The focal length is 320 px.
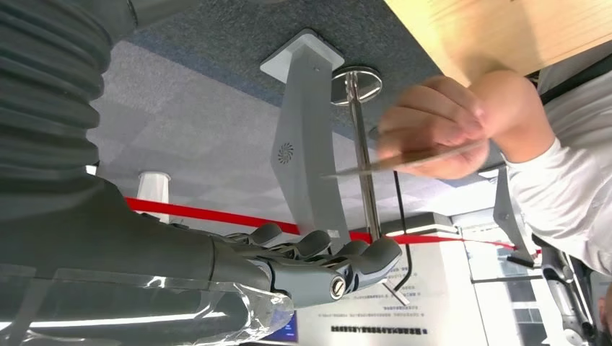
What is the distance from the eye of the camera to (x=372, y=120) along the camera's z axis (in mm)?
2713

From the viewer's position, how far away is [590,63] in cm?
68.3

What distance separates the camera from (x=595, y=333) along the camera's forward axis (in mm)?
1709

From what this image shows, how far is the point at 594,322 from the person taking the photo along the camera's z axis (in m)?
1.719

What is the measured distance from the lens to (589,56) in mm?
671
